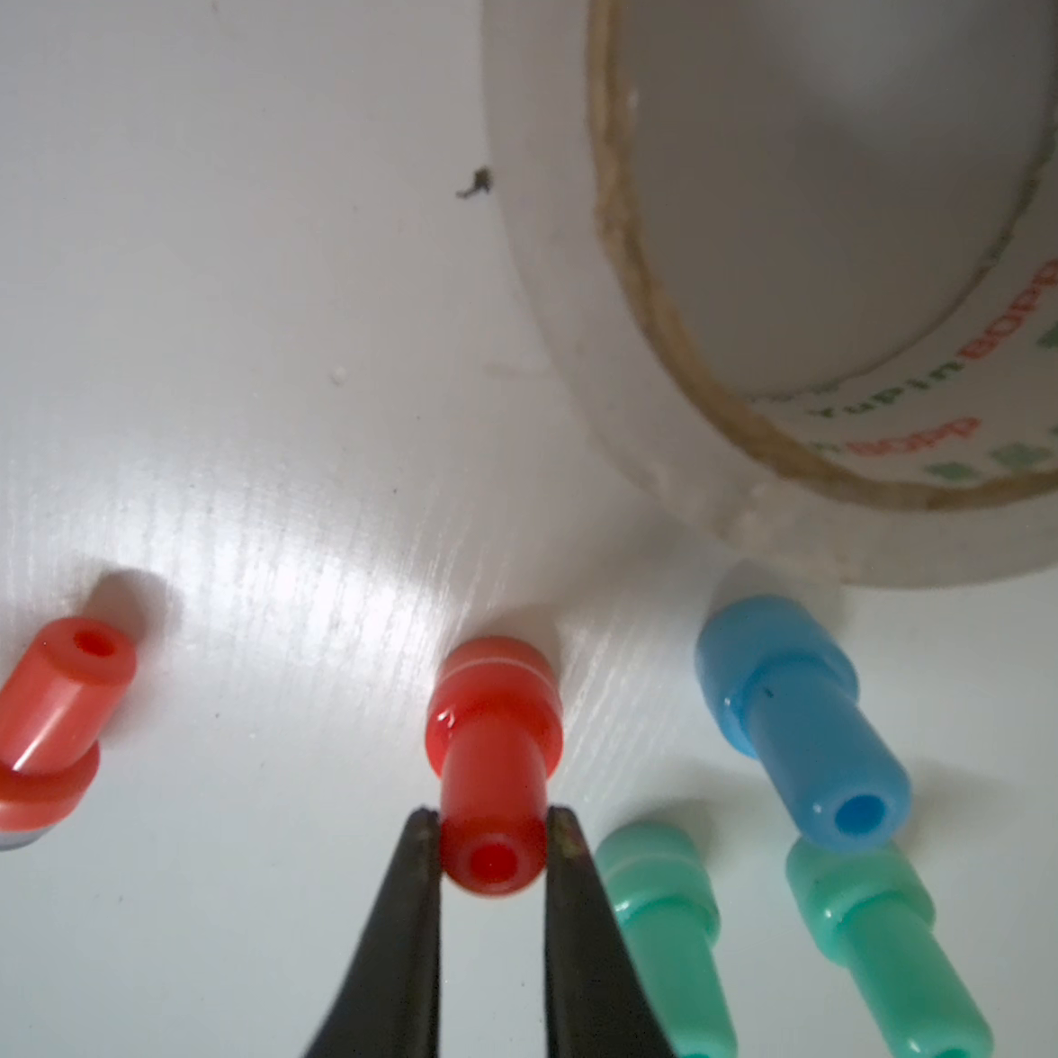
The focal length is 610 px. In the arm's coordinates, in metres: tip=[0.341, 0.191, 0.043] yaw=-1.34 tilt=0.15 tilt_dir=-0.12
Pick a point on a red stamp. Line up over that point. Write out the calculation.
Red stamp: at (494, 726)
Where the gripper would land: (496, 851)
Offset right in the image ≈ 0.000 m
Offset up in the image ≈ 0.013 m
Image right, in the arm's axes = (cos(yaw), sin(yaw)) = (cos(-1.34), sin(-1.34)) = (0.229, -0.973)
Image up, in the arm's axes = (-sin(yaw), cos(yaw)) = (0.973, 0.229)
Move = offset right · image right + offset up · image up = 0.000 · (0.229, -0.973) + 0.013 · (0.973, 0.229) = (0.013, 0.003) m
Target = tip + move = (0.341, 0.191) + (0.013, 0.003) = (0.354, 0.194) m
Distance to move = √(0.013² + 0.003²) = 0.013 m
Lined up to begin with (within 0.02 m)? 0.013 < 0.02, so yes
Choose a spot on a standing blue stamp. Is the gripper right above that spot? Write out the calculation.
Standing blue stamp: at (798, 718)
Where the gripper would land: (496, 851)
Offset right in the image ≈ 0.052 m
Offset up in the image ≈ 0.015 m
Image right, in the arm's axes = (cos(yaw), sin(yaw)) = (cos(-1.34), sin(-1.34)) = (0.229, -0.973)
Image up, in the arm's axes = (-sin(yaw), cos(yaw)) = (0.973, 0.229)
Move = offset right · image right + offset up · image up = 0.052 · (0.229, -0.973) + 0.015 · (0.973, 0.229) = (0.027, -0.047) m
Target = tip + move = (0.341, 0.191) + (0.027, -0.047) = (0.368, 0.144) m
Distance to move = √(0.027² + (-0.047)²) = 0.054 m
Lined up (within 0.02 m)? 0.054 ≥ 0.02, so no
